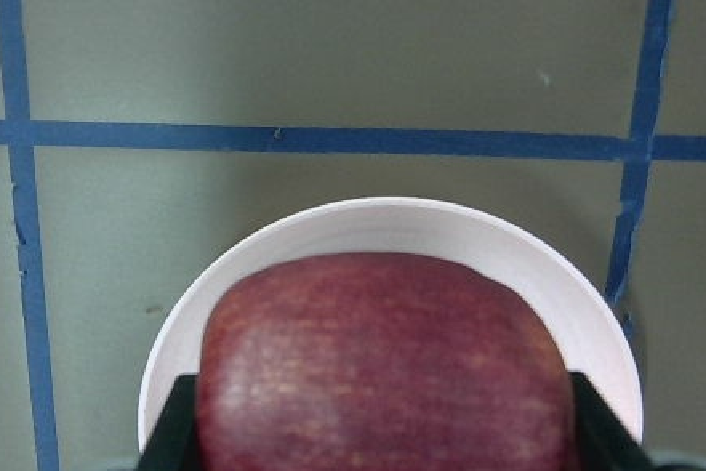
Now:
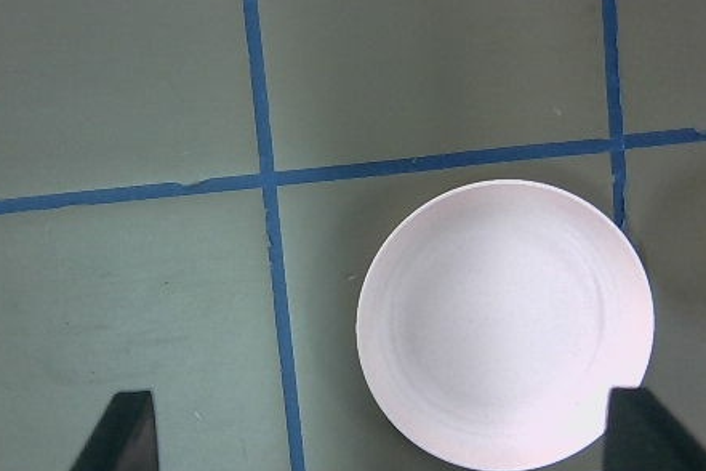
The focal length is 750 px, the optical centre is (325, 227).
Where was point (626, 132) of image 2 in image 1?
[660, 131]
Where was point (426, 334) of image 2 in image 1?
hidden
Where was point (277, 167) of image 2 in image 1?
[37, 113]
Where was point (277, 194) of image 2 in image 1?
[34, 159]
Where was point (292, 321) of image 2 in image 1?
[53, 366]
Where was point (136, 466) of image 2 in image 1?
on the gripper
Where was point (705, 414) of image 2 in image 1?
out of view
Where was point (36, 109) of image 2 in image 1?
out of view
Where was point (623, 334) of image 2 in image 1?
hidden
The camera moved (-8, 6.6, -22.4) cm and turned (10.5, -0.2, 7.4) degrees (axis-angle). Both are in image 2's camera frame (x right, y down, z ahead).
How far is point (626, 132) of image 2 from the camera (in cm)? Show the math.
Same point in image 1: (660, 131)
Lens distortion: small
Without the rotation = (660, 131) rotated by (-10.5, 0.2, -7.4) degrees = (653, 227)
Shift in y = 227 − 132 = 95 px
Pixels from centre = 227 − 227 = 0 px
Depth = (focal length × move down − pixels from centre × move ahead) ÷ shift = (750 × 6.6 − 0 × (-22.4)) ÷ 95 = (4950 − 0) ÷ 95 = 4950 ÷ 95 = 52.1 cm
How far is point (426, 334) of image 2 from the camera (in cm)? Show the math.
Same point in image 1: hidden, so can't triangulate
Depth by eye ≈ 52.5 cm
